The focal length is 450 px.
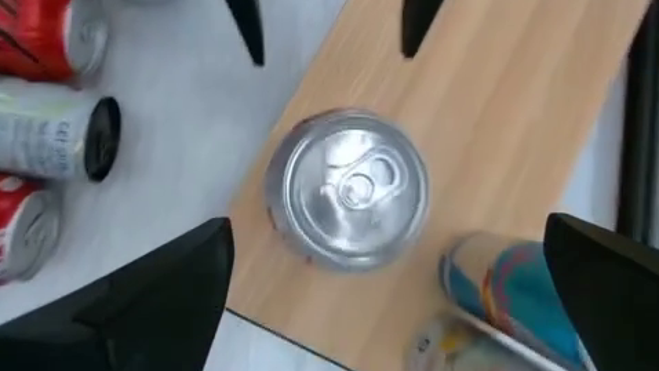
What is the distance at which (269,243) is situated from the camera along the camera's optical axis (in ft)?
0.903

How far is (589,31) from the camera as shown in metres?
0.318

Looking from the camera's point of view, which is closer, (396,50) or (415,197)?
(415,197)

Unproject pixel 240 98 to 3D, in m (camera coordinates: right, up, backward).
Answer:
(-0.063, 0.063, -0.323)

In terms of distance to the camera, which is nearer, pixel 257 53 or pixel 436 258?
pixel 257 53

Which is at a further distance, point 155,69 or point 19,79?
point 155,69

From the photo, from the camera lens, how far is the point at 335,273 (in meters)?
0.280

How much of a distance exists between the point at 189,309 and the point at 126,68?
0.895ft

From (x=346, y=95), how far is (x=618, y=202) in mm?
258

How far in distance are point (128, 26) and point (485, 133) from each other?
10.16 inches

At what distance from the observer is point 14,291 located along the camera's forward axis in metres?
0.296

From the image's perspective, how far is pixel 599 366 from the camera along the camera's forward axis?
8.8 cm

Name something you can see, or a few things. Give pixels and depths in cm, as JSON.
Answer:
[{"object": "silver can", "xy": [348, 189], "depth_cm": 16.4}]

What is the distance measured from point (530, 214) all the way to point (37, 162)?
0.306 meters

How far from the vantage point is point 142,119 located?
312 millimetres

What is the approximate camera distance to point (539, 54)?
1.018 feet

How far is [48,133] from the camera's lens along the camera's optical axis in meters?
0.248

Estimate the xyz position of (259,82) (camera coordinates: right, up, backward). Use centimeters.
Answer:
(-5.0, 7.5, -32.5)
